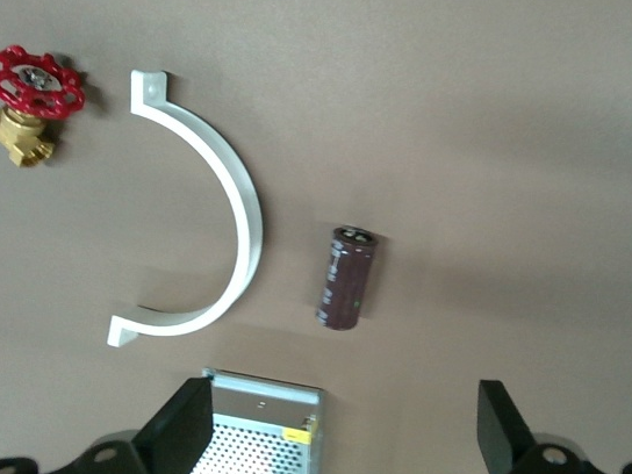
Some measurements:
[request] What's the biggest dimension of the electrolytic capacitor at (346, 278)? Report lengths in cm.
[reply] It measures roughly 6.6 cm.
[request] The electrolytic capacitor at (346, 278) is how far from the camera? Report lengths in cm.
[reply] The electrolytic capacitor at (346, 278) sits about 27.9 cm away.
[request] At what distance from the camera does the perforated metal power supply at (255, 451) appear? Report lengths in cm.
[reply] The depth is 31.9 cm.
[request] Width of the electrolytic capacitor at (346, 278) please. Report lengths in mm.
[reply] Roughly 25 mm.
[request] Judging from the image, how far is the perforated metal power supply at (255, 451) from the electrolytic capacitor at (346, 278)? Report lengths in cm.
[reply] Somewhere around 15.0 cm.
